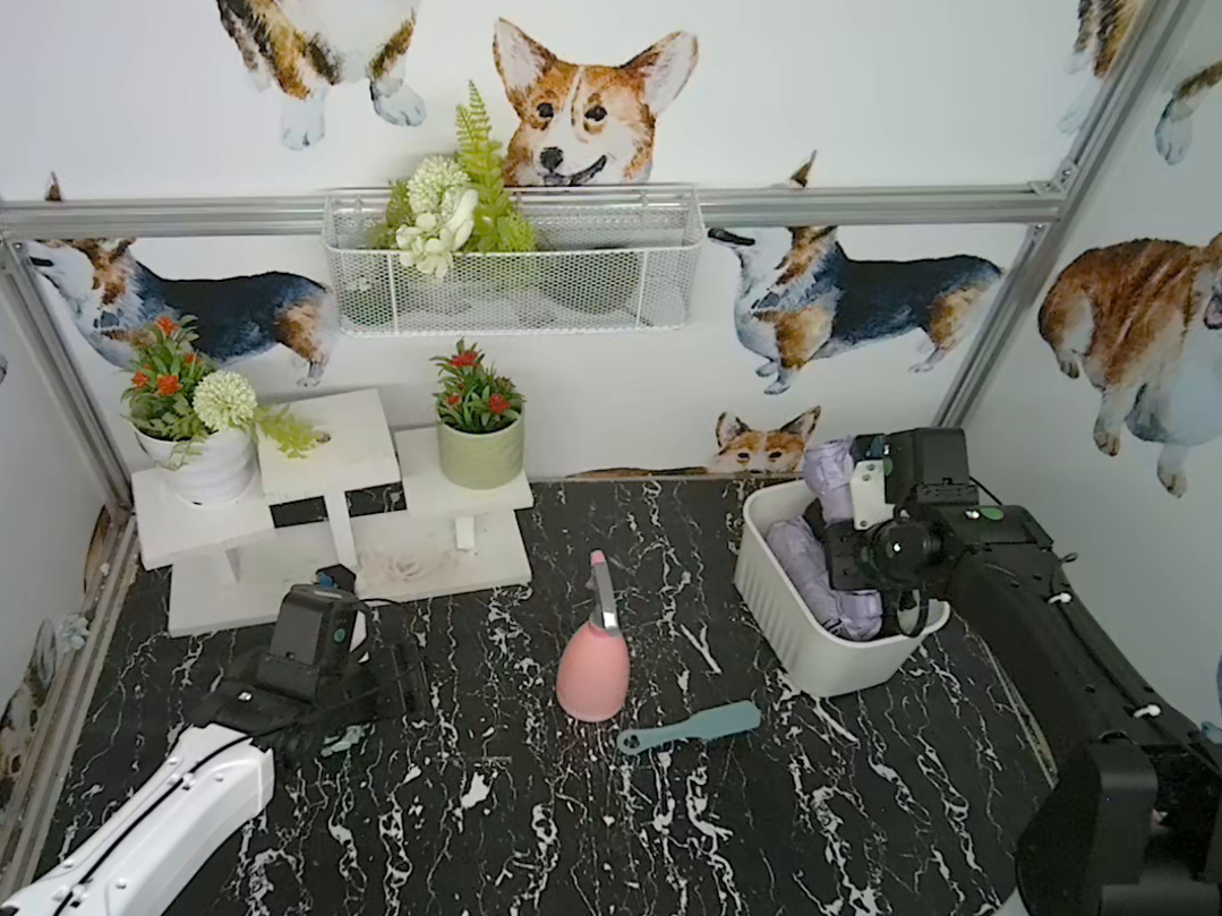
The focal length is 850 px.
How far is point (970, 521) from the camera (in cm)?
62.5
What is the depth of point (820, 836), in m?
0.904
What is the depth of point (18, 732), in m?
1.005
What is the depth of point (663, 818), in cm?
91.8
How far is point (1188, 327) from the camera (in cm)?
82.1
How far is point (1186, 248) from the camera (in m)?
0.822
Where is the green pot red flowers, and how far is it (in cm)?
(480, 413), 92.6 cm
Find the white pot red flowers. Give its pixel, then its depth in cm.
(201, 427), 89.8 cm
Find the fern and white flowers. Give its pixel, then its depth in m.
(447, 208), 0.805 m
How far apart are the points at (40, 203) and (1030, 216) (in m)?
1.110
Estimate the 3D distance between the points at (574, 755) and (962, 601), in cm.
47.2
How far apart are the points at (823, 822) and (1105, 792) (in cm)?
49.4
